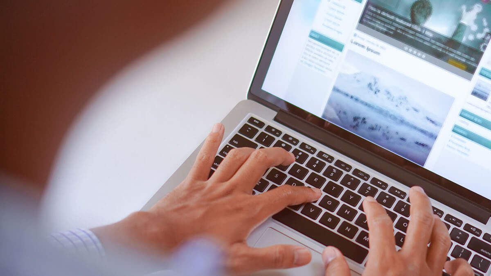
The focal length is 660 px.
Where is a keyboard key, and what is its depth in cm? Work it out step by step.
Position in the image: (321, 234)
Edges: (276, 214), (365, 256)
Apparent size = sqrt((365 - 276)^2 + (256 - 214)^2) = 98 px
Physical size: about 9.2 cm
Depth = focal length * physical size / apparent size = 660 * 9.2 / 98 = 62.0 cm
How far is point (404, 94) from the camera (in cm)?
63.8
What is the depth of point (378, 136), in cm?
66.4
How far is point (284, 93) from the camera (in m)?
0.688
